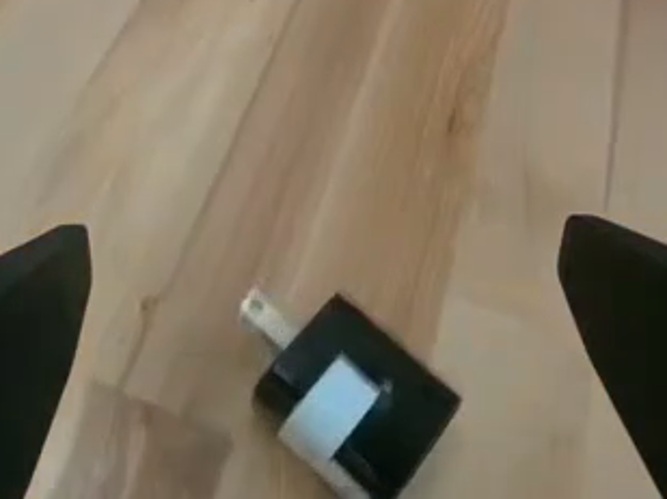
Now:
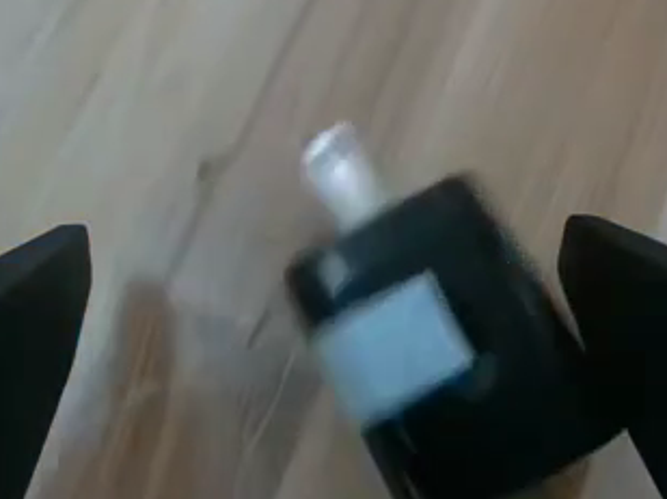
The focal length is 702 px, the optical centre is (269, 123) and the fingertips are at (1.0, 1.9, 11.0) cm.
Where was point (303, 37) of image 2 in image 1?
[212, 211]
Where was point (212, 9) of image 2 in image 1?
[148, 192]
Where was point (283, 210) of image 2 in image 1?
[202, 331]
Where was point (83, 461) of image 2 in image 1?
out of view
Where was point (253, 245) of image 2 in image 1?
[178, 357]
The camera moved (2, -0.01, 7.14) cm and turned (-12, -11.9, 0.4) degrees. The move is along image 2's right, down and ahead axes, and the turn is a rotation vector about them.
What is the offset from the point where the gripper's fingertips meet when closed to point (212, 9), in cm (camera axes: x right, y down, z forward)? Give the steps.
Same point in image 1: (148, 192)
Lens distortion: small
Corrected for the turn = (148, 192) rotated by (12, 11.9, -0.4) degrees = (295, 44)
Parallax in x = 295 - 212 = 83 px
Pixels from centre = 295 - 269 = 26 px
Depth = (focal length * move right - pixels from centre * move ahead) / parallax = (702 * 2 - 26 * 7.14) / 83 = (1404 - 185.64) / 83 = 1218.36 / 83 = 14.7 cm
Right of the camera = (x - centre x) * depth / focal length = (212 - 269) * 14.7 / 702 = -1.2 cm
Down from the camera = (y - centre y) * depth / focal length = (9 - 123) * 14.7 / 702 = -2.4 cm
Offset = (right, down, depth) - fingertips = (-1.2, -2.4, 14.7) - (1.0, 1.9, 11.0) = (-2.2, -4.3, 3.7) cm
Between the fingers? no
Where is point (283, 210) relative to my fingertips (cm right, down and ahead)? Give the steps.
Same point in image 1: (202, 331)
Lens distortion: small
Corrected for the turn = (202, 331) rotated by (12, 11.9, -0.4) degrees = (350, 178)
Parallax in x = 350 - 283 = 67 px
Pixels from centre = 350 - 269 = 81 px
Depth = (focal length * move right - pixels from centre * move ahead) / parallax = (702 * 2 - 81 * 7.14) / 67 = (1404 - 578.34) / 67 = 825.66 / 67 = 12.3 cm
Right of the camera = (x - centre x) * depth / focal length = (283 - 269) * 12.3 / 702 = 0.2 cm
Down from the camera = (y - centre y) * depth / focal length = (210 - 123) * 12.3 / 702 = 1.5 cm
Offset = (right, down, depth) - fingertips = (0.2, 1.5, 12.3) - (1.0, 1.9, 11.0) = (-0.8, -0.4, 1.3) cm
Between the fingers? maybe
